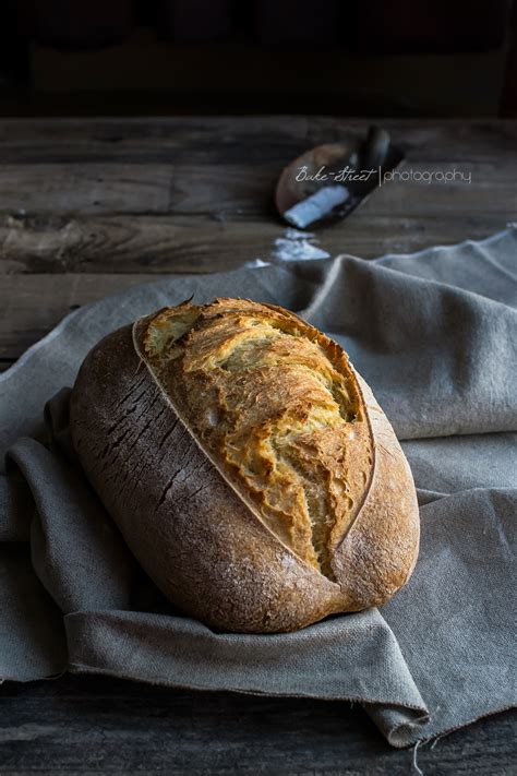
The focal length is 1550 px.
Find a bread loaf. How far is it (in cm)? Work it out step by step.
Pixel: (244, 466)
Opposite edges: (110, 335), (385, 600)
Apparent size = sqrt((385 - 110)^2 + (600 - 335)^2) = 382 px
Real size ≈ 22.0 cm
Depth = focal length * real size / apparent size = 1550 * 22.0 / 382 = 89.3 cm
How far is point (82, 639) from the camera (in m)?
0.872
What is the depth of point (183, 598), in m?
0.870
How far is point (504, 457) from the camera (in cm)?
103.7
